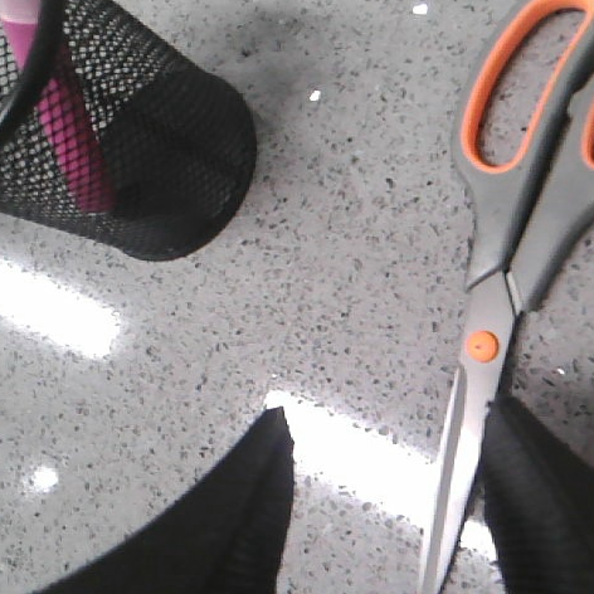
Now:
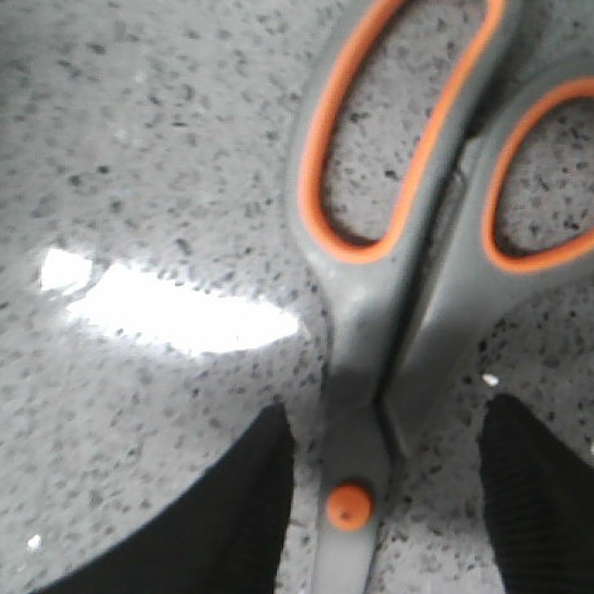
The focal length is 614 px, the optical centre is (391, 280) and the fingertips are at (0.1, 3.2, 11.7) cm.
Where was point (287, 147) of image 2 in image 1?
[457, 114]
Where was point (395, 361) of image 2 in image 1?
[519, 241]
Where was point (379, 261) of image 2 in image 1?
[510, 169]
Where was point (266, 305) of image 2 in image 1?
[437, 217]
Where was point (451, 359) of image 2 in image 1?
[559, 241]
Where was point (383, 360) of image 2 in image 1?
[510, 241]
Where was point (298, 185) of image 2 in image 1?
[461, 129]
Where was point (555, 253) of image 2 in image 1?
out of view
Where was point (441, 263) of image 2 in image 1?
[553, 171]
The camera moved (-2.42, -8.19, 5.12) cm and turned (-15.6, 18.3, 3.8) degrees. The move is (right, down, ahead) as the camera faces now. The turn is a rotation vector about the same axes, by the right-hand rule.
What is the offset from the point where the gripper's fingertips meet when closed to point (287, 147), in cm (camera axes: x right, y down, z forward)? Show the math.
In image 1: (457, 114)
Lens distortion: small
Without the rotation = (457, 114) rotated by (15.6, -18.3, -3.8) degrees = (234, -90)
Disparity in y = -90 - 147 = -237 px
Pixels from centre = -90 - 280 = -370 px
Depth = (focal length · move down - pixels from centre · move ahead) / disparity = (614 · (-8.19) - (-370) · 5.12) / (-237) = (-5028.66 - (-1894.4)) / (-237) = -3134.26 / (-237) = 13.2 cm
Right of the camera = (x - centre x) · depth / focal length = (287 - 391) · 13.2 / 614 = -2.2 cm
Down from the camera = (y - centre y) · depth / focal length = (147 - 280) · 13.2 / 614 = -2.9 cm
From the fingertips = (right, down, depth) - fingertips = (-2.2, -2.9, 13.2) - (0.1, 3.2, 11.7) = (-2.3, -6.1, 1.5) cm
Between the fingers? no
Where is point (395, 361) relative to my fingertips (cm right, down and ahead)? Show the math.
In image 1: (519, 241)
Lens distortion: small
Without the rotation = (519, 241) rotated by (15.6, -18.3, -3.8) degrees = (312, 64)
Disparity in y = 64 - 361 = -297 px
Pixels from centre = 64 - 280 = -216 px
Depth = (focal length · move down - pixels from centre · move ahead) / disparity = (614 · (-8.19) - (-216) · 5.12) / (-297) = (-5028.66 - (-1105.92)) / (-297) = -3922.74 / (-297) = 13.2 cm
Right of the camera = (x - centre x) · depth / focal length = (395 - 391) · 13.2 / 614 = 0.1 cm
Down from the camera = (y - centre y) · depth / focal length = (361 - 280) · 13.2 / 614 = 1.7 cm
From the fingertips = (right, down, depth) - fingertips = (0.1, 1.7, 13.2) - (0.1, 3.2, 11.7) = (0.0, -1.5, 1.5) cm
Between the fingers? no
